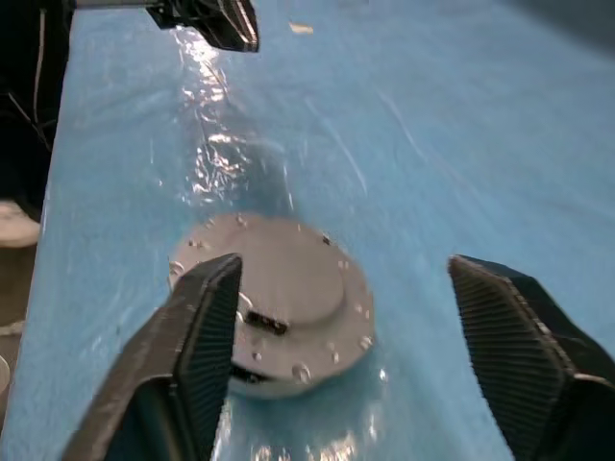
(1) depth of point (410, 158) relative to point (498, 376), how much more
(Unit: centimetres)
Solution: Approximately 22.9 centimetres
(2) Using depth, how far is point (498, 376) from point (213, 360) (centimetres)?
Solution: Approximately 5.8 centimetres
(3) Looking at this photo, what's the depth of point (309, 101) (centimetres)?
Solution: Approximately 37.0 centimetres
(4) Point (598, 186) and point (213, 360): which is further from the camera?
Solution: Point (598, 186)
(5) Looking at this photo, what's the depth of point (432, 66) (centimetres)?
Solution: Approximately 40.5 centimetres
(6) Give me the range from the camera to point (218, 373). (Unit: centimetres)
Solution: Approximately 7.7 centimetres
